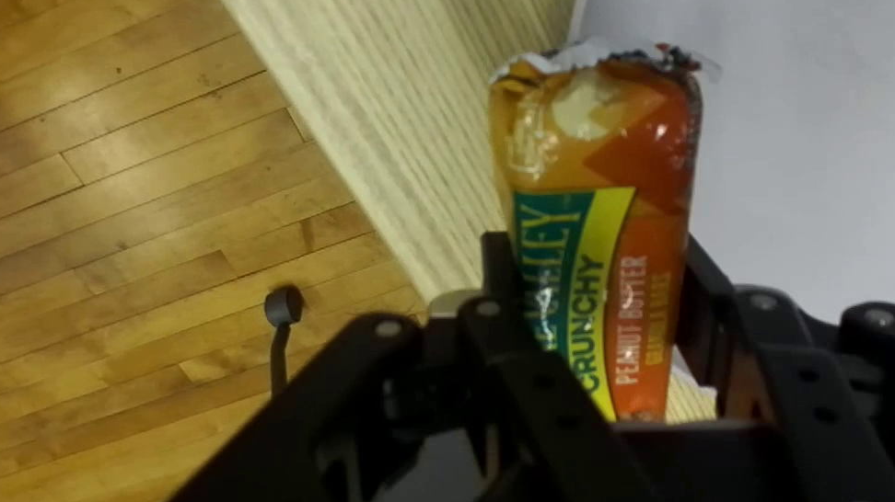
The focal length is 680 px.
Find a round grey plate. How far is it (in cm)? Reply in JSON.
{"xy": [864, 108], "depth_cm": 19.9}
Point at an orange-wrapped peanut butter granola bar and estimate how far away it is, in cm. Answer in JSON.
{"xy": [597, 146], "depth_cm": 12.2}
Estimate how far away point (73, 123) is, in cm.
100.7
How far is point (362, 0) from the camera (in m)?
0.18
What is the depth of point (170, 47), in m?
0.95
